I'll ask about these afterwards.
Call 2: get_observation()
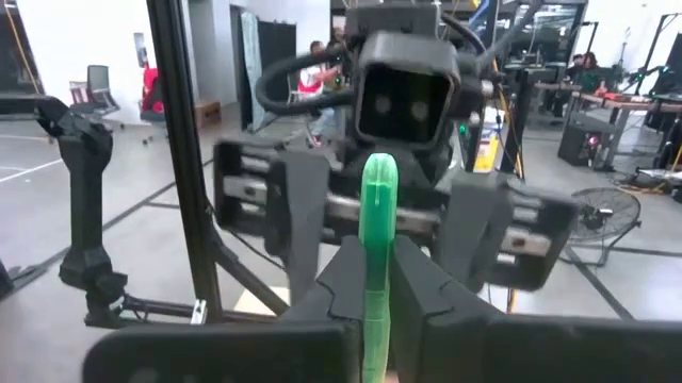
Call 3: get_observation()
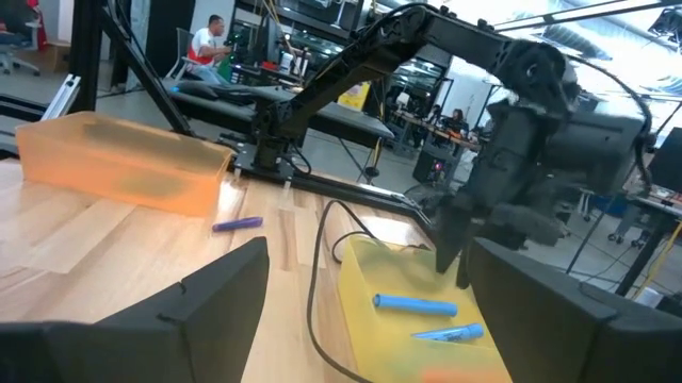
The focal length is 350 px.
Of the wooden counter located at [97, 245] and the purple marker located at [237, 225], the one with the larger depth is the purple marker.
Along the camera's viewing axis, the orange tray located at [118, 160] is 1.5 feet out.
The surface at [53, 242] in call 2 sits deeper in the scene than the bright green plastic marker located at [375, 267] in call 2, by 7.9 feet.
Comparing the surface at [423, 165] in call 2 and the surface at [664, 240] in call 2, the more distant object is the surface at [664, 240] in call 2.
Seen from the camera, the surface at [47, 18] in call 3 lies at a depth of 14.8 feet.
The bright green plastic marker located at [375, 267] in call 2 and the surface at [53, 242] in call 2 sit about 10.5 feet from each other.
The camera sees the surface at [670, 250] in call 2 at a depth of 9.0 feet.
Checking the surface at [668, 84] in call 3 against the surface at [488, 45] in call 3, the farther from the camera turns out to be the surface at [668, 84] in call 3.
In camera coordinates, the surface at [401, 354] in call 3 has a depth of 1.0 feet.
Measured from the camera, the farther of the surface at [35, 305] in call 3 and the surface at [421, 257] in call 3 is the surface at [421, 257] in call 3.
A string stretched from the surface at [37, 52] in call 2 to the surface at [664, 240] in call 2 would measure 24.4 feet.
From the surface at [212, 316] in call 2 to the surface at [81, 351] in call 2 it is 4.9 feet.
